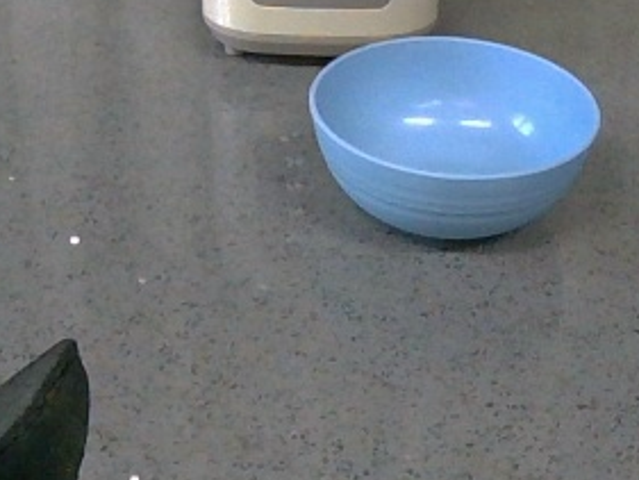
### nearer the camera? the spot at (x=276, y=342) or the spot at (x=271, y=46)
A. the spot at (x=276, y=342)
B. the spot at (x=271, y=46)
A

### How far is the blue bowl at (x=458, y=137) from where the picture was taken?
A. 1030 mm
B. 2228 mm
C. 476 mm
C

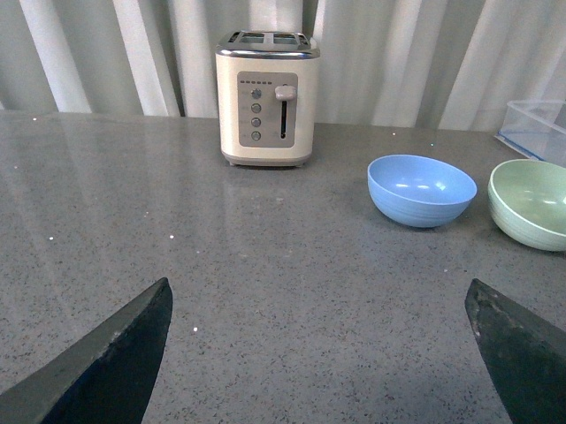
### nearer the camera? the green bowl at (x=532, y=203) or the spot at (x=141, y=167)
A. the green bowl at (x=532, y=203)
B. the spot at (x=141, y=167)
A

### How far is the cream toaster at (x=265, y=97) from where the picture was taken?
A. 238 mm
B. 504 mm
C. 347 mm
B

